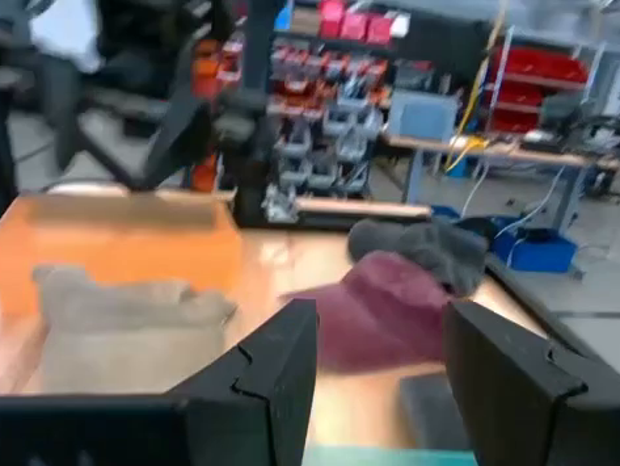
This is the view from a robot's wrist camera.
Q: Judging from the image, how far is point (x=345, y=250) from point (x=441, y=444) (millimeters)? Return JSON.
A: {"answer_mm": 393}
Q: Judging from the image, how far is point (x=275, y=408) from point (x=371, y=87) (millimeters)? Return JSON.
A: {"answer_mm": 2281}
Q: Judging from the image, how far is point (x=400, y=365) from point (x=350, y=28) (millimeters)? Return JSON.
A: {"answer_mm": 2031}
